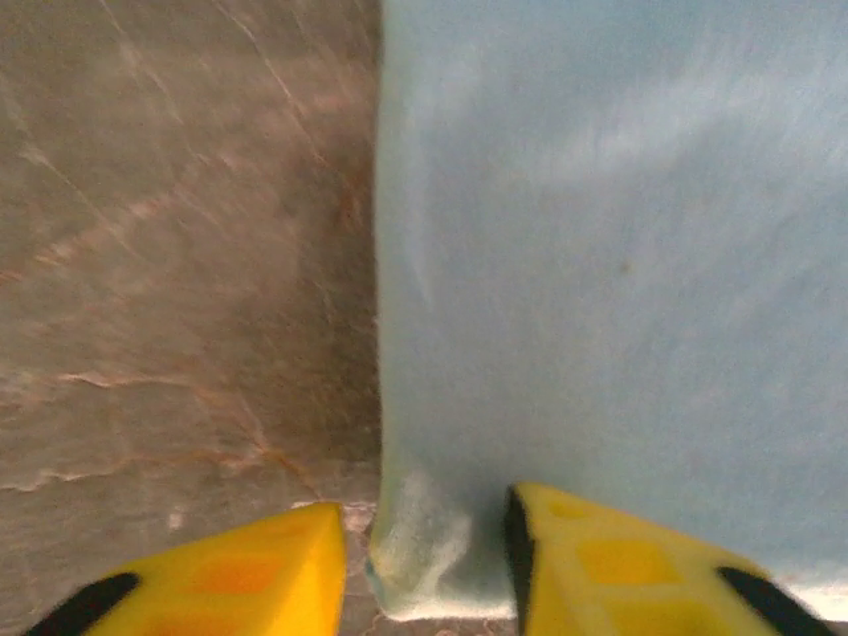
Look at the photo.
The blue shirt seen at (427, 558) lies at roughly 10.9cm from the camera.
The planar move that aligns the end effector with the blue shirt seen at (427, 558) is 0.1cm right and 2.0cm down.
